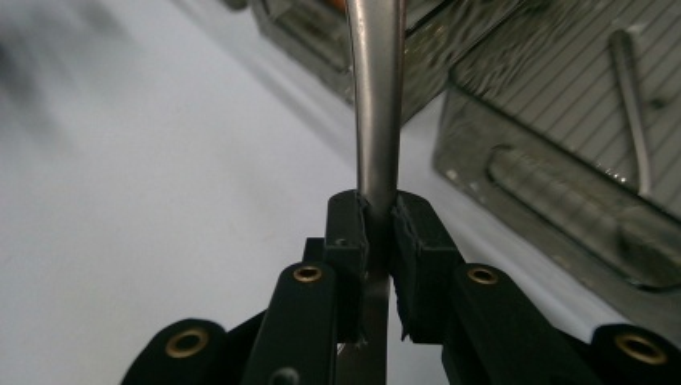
- Guess how far pixel (281, 100) is from the lens. A rough figure will do.
- Approx. 247 millimetres.
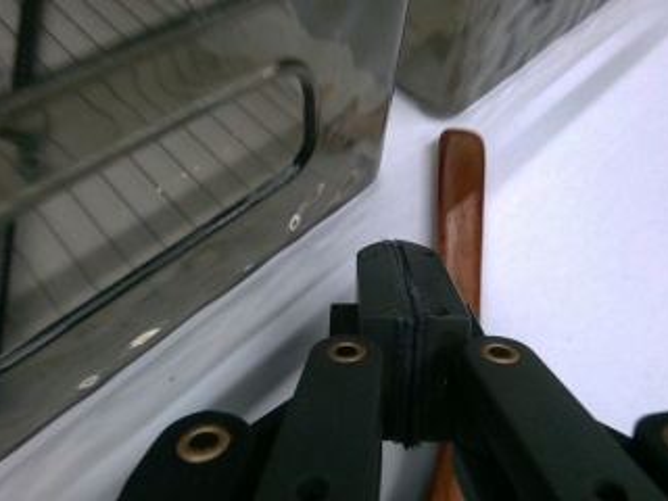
- Guess how far pixel (268, 161) is from the lens. A rough figure will do.
- Approx. 103 millimetres.
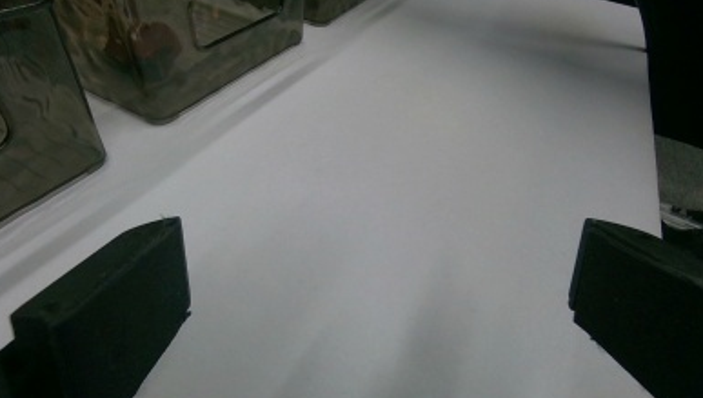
- Guess how far pixel (237, 66) is from the lens. A rough figure will do.
- Approx. 254 millimetres.
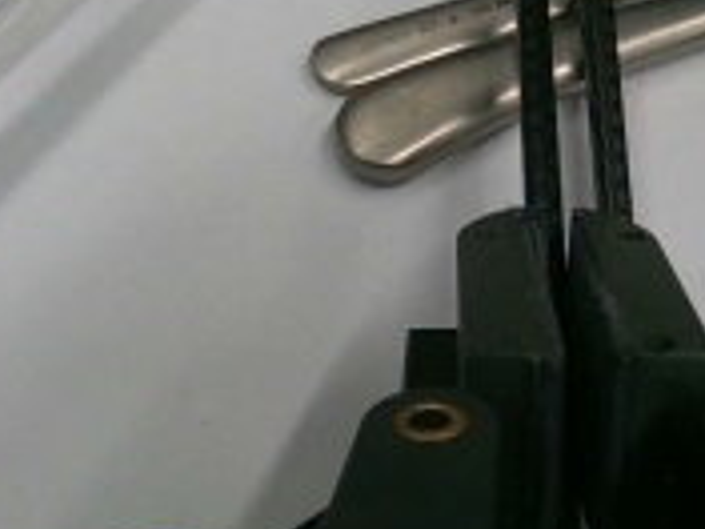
- Guess how far pixel (602, 402) is from the lens. A rough figure will do.
- Approx. 77 millimetres.
